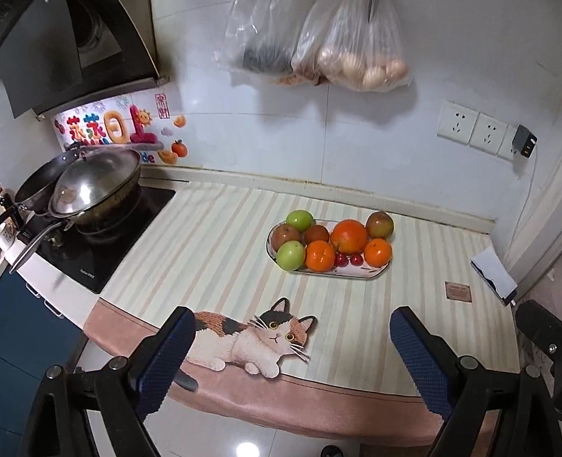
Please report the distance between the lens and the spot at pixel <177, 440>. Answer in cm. Around 80.1 centimetres.
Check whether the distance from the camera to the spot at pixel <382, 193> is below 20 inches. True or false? False
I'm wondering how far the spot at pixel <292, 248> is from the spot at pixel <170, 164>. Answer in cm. They're about 56.4 centimetres apart.
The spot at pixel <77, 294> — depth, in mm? It's about 497 millimetres away.
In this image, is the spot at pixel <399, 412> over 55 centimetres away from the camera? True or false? False
